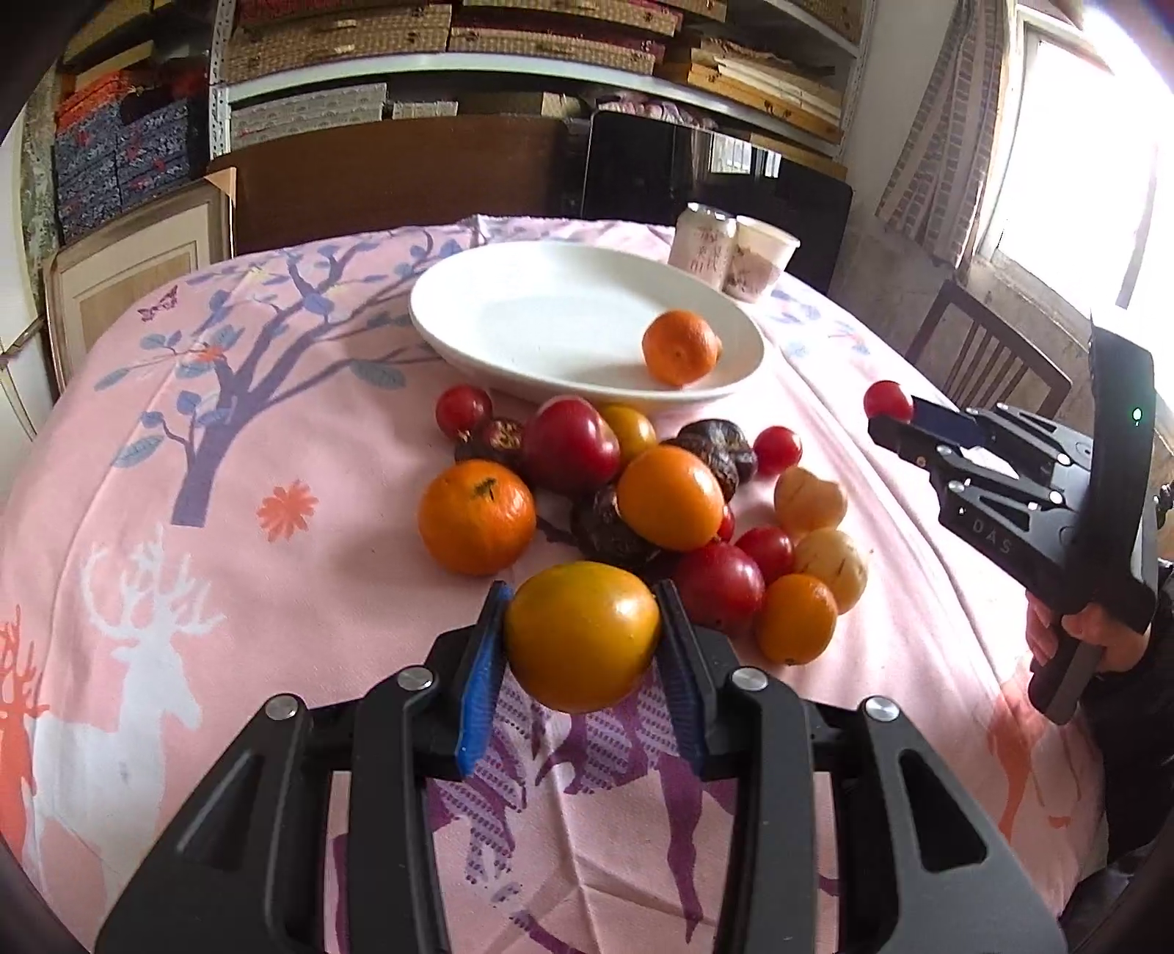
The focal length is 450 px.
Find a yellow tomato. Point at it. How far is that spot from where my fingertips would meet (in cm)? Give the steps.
Where the fingertips would meet: pixel (579, 601), depth: about 13.1 cm
Yellow tomato: pixel (580, 624), depth: about 9.5 cm
Forward = object depth - fingertip depth = 9.5 - 13.1 = -3.6 cm
Right of the fingertips: about 0.0 cm
Down from the fingertips: about -0.4 cm
Total distance = sqrt(forward^2 + right^2 + down^2) = sqrt((-3.6)^2 + 0.0^2 + (-0.4)^2) = 3.6 cm
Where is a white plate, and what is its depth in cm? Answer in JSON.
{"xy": [536, 319], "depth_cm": 32.7}
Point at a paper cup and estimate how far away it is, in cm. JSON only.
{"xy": [764, 249], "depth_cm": 39.4}
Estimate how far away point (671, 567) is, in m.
0.17
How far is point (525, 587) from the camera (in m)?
0.10
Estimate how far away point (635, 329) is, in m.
0.34
